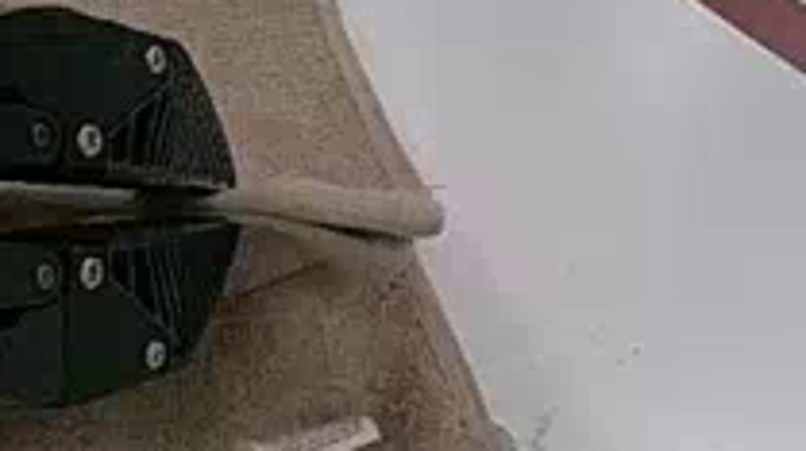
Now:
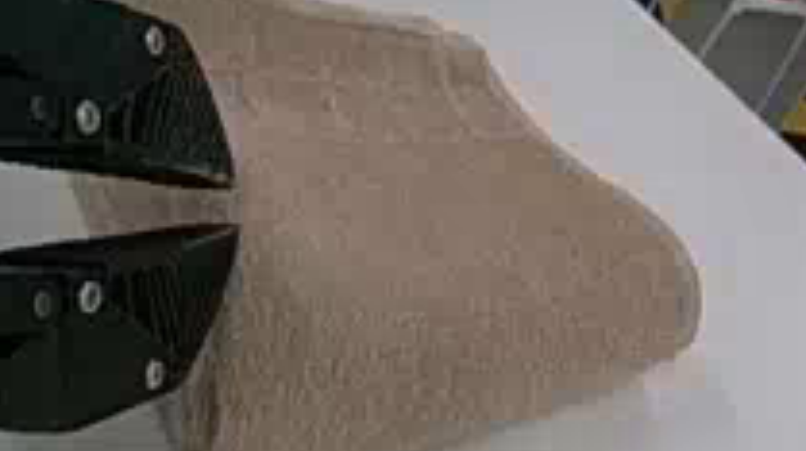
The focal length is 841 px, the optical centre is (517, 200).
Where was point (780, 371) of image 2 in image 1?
out of view
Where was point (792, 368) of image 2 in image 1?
out of view
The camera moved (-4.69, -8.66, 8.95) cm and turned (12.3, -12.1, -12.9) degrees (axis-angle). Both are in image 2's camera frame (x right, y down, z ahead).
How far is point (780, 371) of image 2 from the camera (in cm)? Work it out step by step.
Same point in image 1: out of view, so can't triangulate
Depth ≈ 34.5 cm
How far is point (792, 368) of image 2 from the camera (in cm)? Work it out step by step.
Same point in image 1: out of view, so can't triangulate
Depth ≈ 34.9 cm
